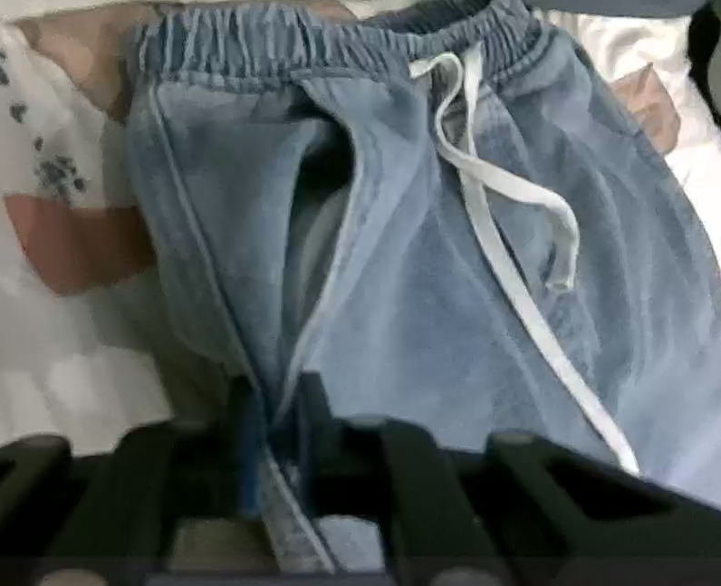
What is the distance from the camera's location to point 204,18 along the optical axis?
23.8 centimetres

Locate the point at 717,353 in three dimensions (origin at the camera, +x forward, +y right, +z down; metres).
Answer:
(0.505, 0.302, 0.057)

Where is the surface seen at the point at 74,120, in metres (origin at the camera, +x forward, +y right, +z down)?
(0.230, -0.108, -0.064)

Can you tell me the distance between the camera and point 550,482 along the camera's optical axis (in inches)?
3.24

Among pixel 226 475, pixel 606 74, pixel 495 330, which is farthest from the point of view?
pixel 606 74

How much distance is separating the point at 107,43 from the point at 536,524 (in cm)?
25.3

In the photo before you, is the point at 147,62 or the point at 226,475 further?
the point at 147,62

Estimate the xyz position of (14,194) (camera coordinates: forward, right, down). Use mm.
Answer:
(198, -114, -31)

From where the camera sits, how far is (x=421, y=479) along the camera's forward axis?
85 mm

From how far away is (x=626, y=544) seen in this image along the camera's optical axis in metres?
0.070

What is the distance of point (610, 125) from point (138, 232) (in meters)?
0.380

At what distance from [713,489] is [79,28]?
0.505m

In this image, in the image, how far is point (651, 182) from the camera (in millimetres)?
488

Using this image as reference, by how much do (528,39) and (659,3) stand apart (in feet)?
0.622

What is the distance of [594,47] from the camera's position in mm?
492

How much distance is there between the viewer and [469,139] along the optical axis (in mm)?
342

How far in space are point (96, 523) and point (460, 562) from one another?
0.135 feet

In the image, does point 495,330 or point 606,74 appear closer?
point 495,330

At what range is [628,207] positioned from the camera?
0.448 m

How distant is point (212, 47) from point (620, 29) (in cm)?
40.7

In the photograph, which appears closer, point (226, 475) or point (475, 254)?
point (226, 475)

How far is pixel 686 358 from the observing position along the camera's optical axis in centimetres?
46.3

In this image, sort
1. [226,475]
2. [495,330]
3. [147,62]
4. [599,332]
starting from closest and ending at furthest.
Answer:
[226,475] < [147,62] < [495,330] < [599,332]
